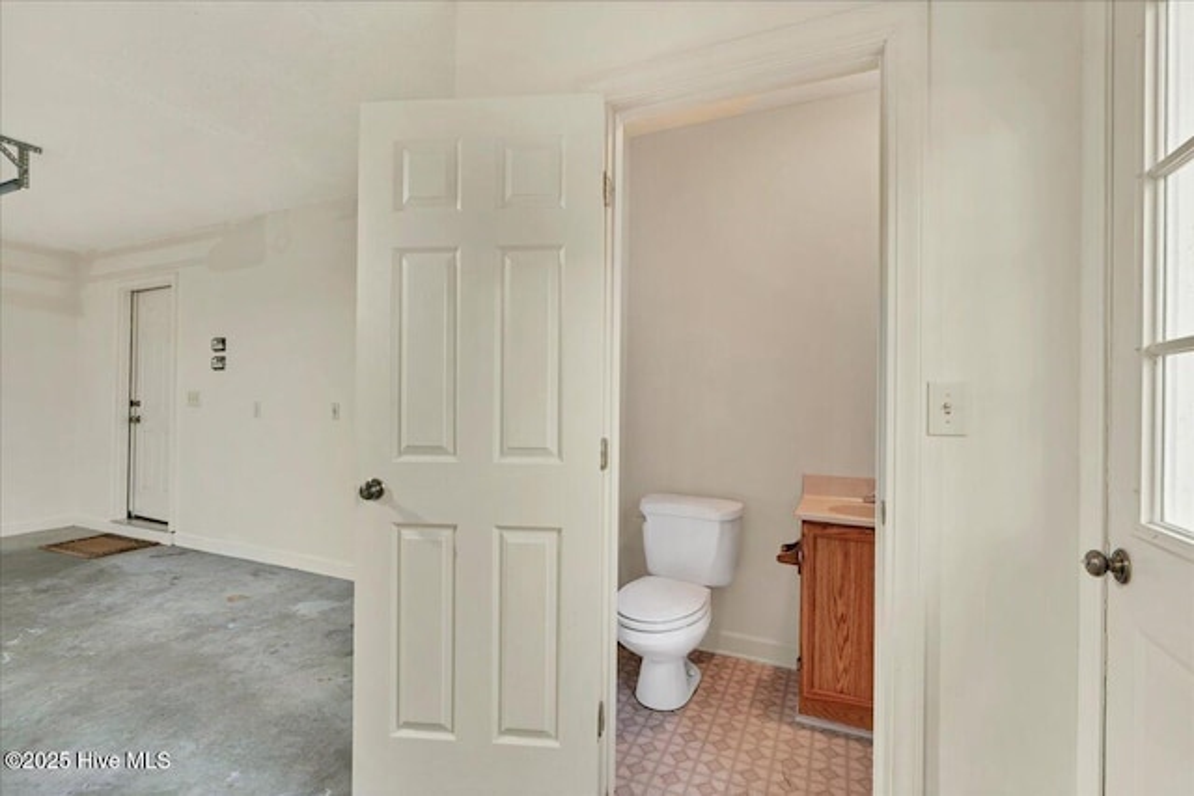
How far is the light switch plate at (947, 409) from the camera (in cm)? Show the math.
Opposite edges: (947, 382), (947, 436)
Physical span ≈ 11.5 cm
Span in pixels = 436 - 382 = 54 px
Focal length ≈ 540 px
Distance = focal length × physical span / span in pixels = 540 × 11.5 / 54 = 115.0 cm
